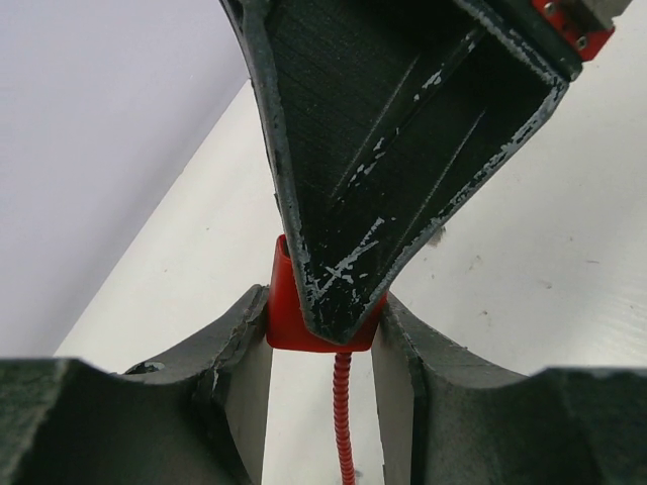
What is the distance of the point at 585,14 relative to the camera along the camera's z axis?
0.230ft

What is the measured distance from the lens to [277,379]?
0.328 metres

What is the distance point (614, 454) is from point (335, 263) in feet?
0.234

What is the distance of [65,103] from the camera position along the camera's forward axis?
0.498 meters

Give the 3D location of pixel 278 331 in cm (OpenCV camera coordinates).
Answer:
(-1.3, 2.5, 11.5)

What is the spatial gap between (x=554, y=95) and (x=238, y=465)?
98mm

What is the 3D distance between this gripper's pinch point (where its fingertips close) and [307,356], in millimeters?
190

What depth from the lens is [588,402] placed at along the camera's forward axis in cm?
3.2

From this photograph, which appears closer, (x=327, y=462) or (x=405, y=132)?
(x=405, y=132)

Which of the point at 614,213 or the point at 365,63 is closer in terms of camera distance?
the point at 365,63

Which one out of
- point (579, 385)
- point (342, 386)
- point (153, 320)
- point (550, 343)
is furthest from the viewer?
point (153, 320)

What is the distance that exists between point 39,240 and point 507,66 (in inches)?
23.81

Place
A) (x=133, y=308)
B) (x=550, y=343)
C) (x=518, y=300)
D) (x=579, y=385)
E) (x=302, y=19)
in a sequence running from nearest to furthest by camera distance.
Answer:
(x=579, y=385)
(x=302, y=19)
(x=550, y=343)
(x=518, y=300)
(x=133, y=308)

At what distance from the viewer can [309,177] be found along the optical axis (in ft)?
0.286

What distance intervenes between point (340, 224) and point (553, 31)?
56 millimetres

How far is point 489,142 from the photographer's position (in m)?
0.086

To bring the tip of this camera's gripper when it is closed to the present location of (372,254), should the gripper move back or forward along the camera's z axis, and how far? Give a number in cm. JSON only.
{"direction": "back", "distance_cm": 5.1}

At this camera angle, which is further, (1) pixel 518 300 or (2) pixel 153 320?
(2) pixel 153 320

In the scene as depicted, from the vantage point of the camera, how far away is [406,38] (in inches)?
3.04

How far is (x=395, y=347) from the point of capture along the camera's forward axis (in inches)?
3.54

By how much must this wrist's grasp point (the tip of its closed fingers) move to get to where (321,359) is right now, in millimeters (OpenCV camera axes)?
(-2, 72, 167)

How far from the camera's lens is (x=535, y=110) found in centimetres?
8.0

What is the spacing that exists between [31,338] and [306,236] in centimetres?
61.3

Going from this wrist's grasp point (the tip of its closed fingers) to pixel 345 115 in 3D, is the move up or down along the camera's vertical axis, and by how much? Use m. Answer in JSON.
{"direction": "up", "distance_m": 0.045}

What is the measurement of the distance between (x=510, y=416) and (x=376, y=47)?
0.223ft

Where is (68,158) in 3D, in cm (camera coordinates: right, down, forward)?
(-33.6, -11.6, 51.5)

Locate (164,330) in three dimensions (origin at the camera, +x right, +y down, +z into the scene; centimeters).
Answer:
(-17.7, 9.4, 43.7)
